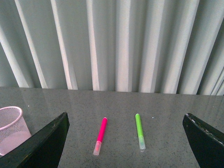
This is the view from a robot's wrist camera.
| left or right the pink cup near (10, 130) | Left |
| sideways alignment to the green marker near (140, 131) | Right by 7.6 centimeters |
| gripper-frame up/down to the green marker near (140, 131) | Down by 26.1 centimeters |
